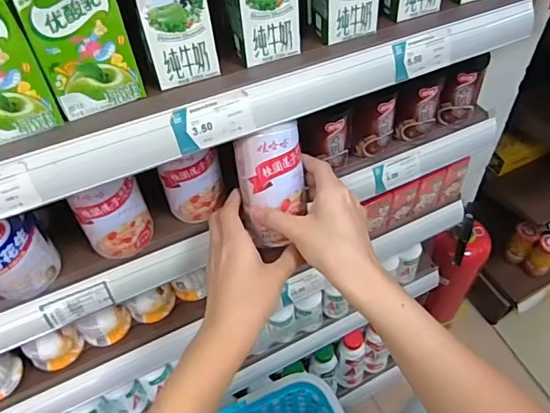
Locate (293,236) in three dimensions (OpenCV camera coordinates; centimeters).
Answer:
(1.8, 2.6, 44.2)

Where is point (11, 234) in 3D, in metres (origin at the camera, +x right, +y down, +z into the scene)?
(-0.229, 0.023, 0.447)

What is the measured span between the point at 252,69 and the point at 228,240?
0.157 metres

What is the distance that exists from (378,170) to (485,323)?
0.904m

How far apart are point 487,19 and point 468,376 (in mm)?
357

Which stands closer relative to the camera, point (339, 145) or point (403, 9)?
point (403, 9)

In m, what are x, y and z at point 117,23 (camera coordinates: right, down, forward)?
(-0.118, -0.139, 0.367)

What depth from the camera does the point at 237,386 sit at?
37.56 inches

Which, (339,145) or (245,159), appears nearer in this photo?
(245,159)

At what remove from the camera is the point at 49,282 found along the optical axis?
1.685 feet

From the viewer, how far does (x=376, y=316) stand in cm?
41.5

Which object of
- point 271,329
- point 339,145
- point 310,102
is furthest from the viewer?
point 271,329

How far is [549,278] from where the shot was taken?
4.076ft

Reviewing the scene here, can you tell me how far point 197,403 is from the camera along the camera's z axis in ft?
1.278

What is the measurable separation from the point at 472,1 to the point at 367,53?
0.154 m

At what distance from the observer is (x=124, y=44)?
0.380m

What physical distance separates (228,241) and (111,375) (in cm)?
40.8

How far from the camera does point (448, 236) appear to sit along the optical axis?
102.6cm

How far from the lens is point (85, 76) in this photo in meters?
0.385

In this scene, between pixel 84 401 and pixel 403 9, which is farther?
pixel 84 401

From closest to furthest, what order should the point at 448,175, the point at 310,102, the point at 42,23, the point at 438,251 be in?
the point at 42,23 → the point at 310,102 → the point at 448,175 → the point at 438,251

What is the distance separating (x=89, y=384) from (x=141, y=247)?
28.9 cm

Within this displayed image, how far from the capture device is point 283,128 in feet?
1.534
